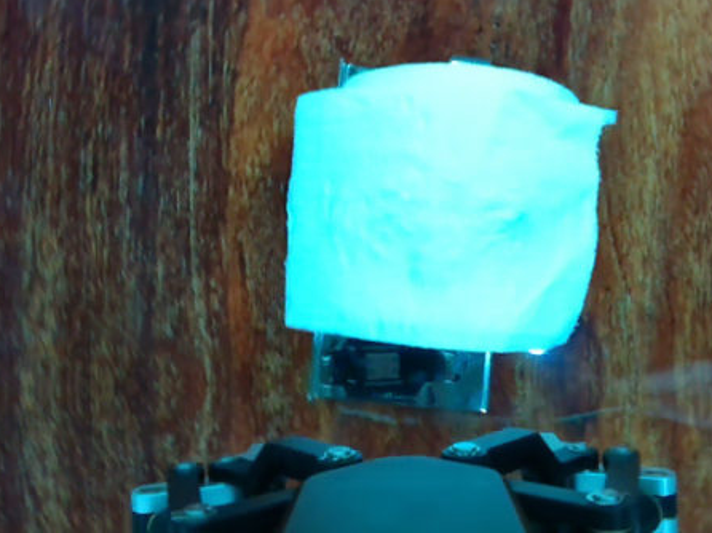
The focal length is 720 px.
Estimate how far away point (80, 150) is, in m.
0.378
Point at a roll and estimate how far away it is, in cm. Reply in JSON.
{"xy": [441, 206], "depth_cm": 28.8}
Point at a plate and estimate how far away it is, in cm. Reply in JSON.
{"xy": [345, 377], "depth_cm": 38.9}
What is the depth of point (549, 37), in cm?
41.6
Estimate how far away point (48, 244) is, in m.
0.376
